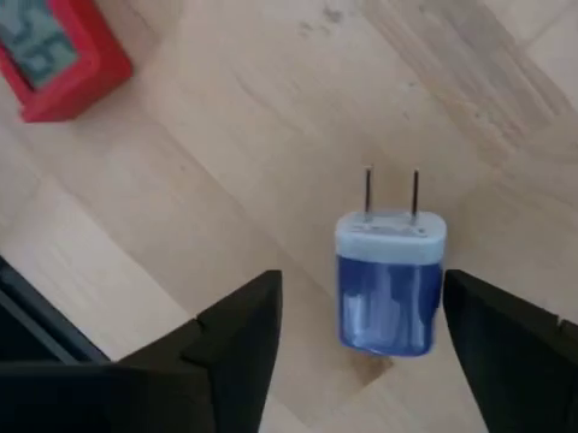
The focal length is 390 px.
Input: How far is the blue wall plug from the end effector fingertips?
Output: approximately 15 mm
